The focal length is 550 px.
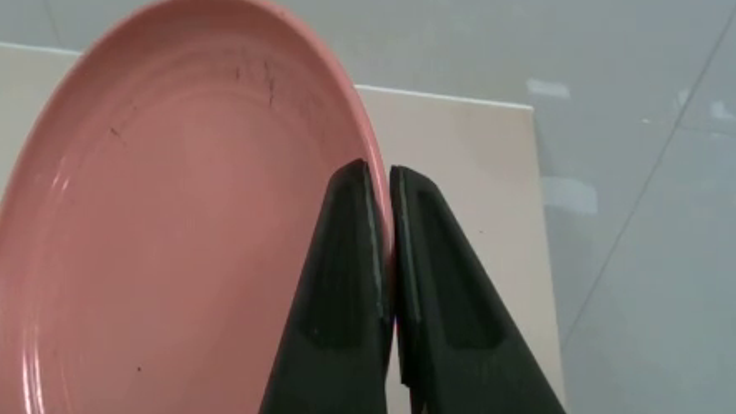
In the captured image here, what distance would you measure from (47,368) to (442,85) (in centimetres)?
55.0

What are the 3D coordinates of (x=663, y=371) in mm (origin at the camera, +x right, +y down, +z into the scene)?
(511, 286, 971)

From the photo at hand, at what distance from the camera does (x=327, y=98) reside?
14.5 cm

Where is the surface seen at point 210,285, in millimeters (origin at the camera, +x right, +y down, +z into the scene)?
(-50, 25, 171)

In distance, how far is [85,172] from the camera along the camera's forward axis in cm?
19.9

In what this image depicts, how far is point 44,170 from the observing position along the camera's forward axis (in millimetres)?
199

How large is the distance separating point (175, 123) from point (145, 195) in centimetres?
2.8

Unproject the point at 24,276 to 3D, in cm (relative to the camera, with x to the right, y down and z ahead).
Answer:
(-13.1, 2.7, 20.0)

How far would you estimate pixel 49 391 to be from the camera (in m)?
0.189

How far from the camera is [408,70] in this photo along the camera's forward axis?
0.651 metres

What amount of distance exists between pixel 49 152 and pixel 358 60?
491 mm

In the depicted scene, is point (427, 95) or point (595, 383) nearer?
point (427, 95)

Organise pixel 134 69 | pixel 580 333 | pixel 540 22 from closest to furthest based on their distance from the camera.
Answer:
pixel 134 69 → pixel 540 22 → pixel 580 333

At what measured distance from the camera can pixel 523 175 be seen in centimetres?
60.9

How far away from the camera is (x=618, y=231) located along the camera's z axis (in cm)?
77.5

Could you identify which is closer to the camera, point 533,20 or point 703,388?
point 533,20

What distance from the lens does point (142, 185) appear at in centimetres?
18.9

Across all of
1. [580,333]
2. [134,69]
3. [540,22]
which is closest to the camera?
[134,69]

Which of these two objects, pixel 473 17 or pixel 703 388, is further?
pixel 703 388

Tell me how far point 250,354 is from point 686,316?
89.9 cm

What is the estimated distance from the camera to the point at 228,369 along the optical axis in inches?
6.27

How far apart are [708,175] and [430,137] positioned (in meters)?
0.362

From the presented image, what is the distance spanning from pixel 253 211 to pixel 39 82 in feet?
2.199
